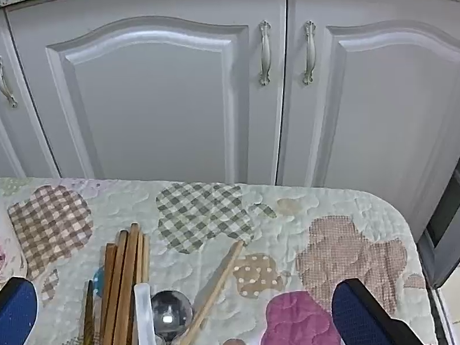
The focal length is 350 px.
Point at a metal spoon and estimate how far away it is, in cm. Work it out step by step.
Location: (174, 314)
Edge pixels: (153, 326), (189, 323)
Apparent span = √((189 − 153)² + (326 − 323)²) = 36 px
Actual span ≈ 2.9 cm
Depth = focal length × actual span ÷ apparent span = 350 × 2.9 ÷ 36 = 28.2 cm
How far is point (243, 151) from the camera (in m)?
0.64
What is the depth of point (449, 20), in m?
0.41
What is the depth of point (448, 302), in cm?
72.8
